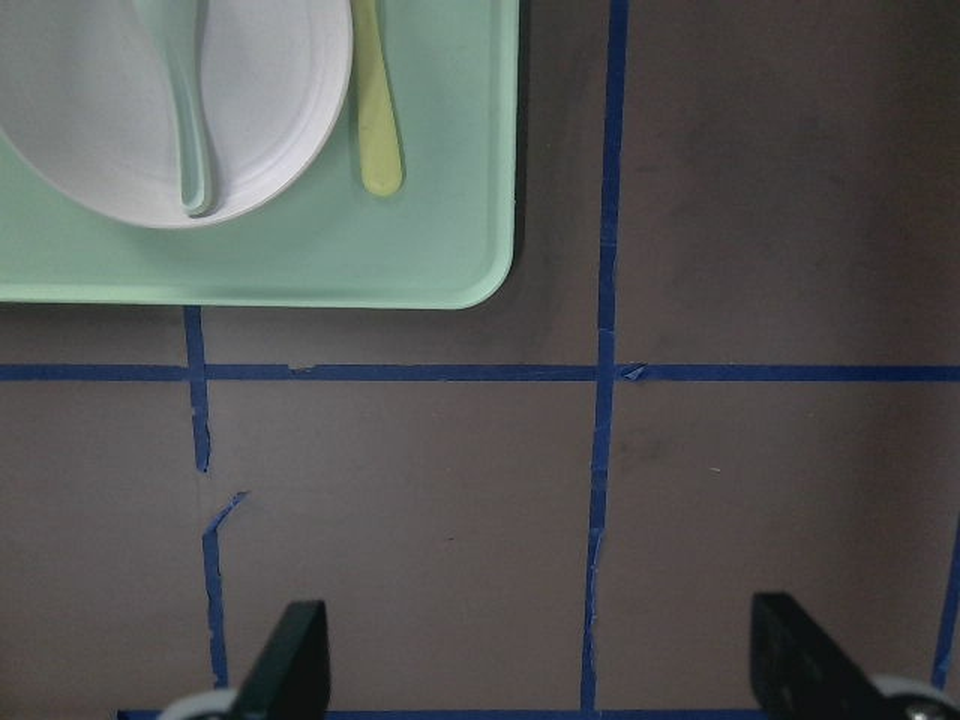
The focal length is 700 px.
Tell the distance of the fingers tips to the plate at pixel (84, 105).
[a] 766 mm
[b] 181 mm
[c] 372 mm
[c]

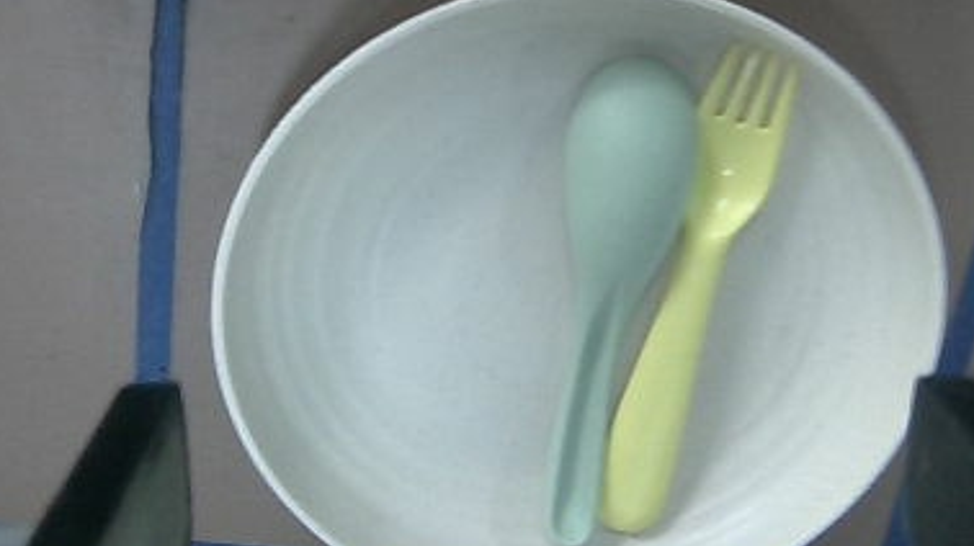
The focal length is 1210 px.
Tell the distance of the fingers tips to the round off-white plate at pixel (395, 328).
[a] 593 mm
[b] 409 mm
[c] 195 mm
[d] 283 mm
[c]

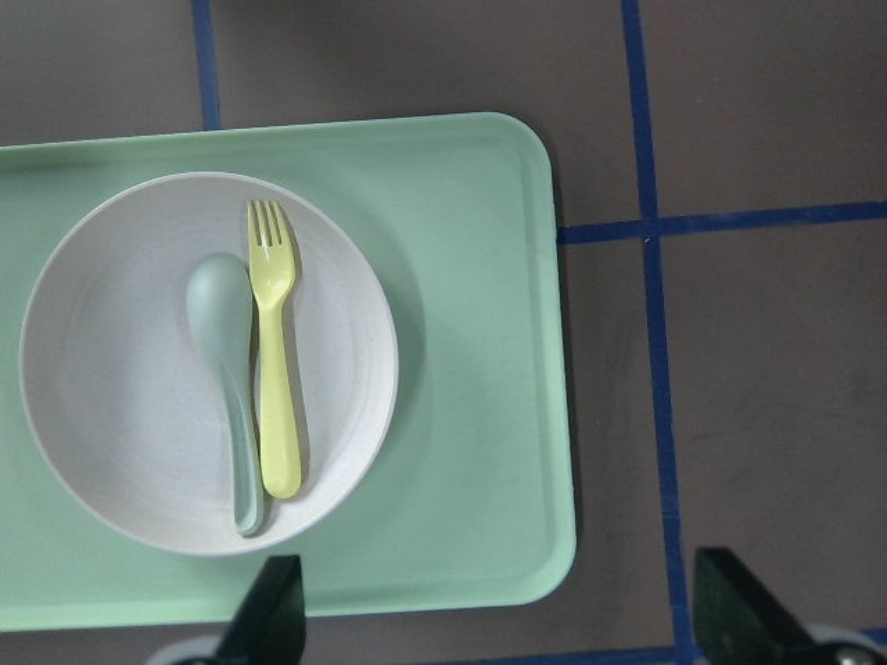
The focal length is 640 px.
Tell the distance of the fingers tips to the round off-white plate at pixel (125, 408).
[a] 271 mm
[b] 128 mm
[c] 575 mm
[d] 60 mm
[a]

